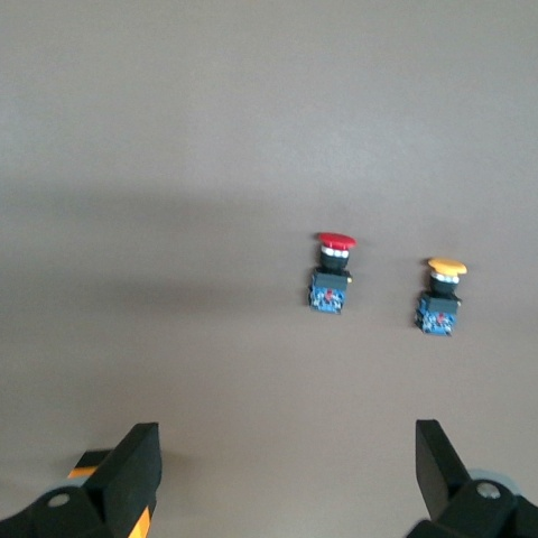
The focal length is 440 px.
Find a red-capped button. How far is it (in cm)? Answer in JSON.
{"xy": [337, 241], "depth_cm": 42.8}
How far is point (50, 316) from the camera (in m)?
0.436
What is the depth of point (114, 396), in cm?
46.2
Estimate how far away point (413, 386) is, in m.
0.495
